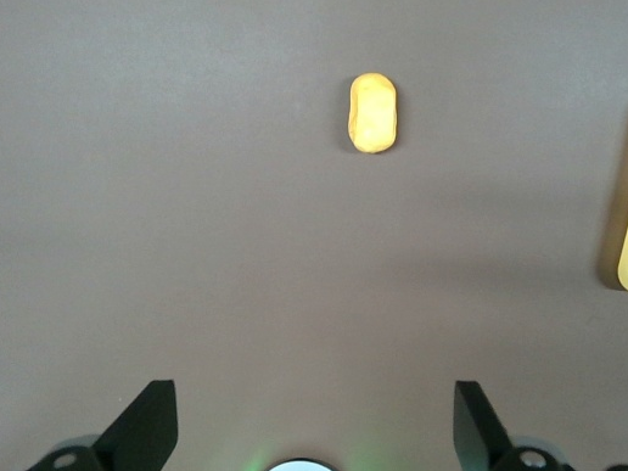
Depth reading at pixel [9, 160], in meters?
It's 0.670 m away.

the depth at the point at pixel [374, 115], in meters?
The depth is 0.546 m.

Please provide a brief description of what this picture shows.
The picture shows a rounded yellow object on a plain grey surface, with part of another yellow object at the right edge and black gripper fingers at the bottom.

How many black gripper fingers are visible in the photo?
Two gripper fingers

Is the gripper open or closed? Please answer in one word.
Open

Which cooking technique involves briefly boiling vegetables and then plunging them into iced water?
Blanching

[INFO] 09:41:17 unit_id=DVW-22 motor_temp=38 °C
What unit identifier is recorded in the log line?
The recorded unit identifier is DVW-22.

